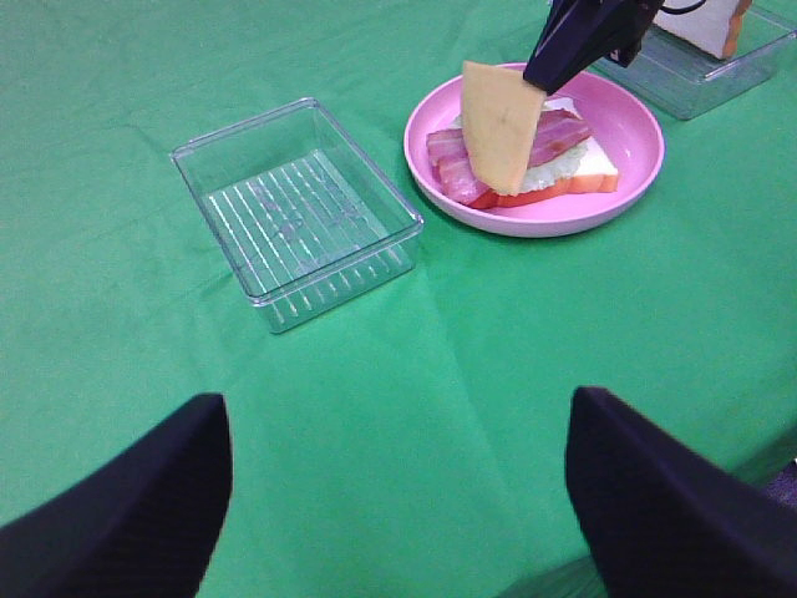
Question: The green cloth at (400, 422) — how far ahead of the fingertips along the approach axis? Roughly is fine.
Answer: The green cloth at (400, 422): 23cm.

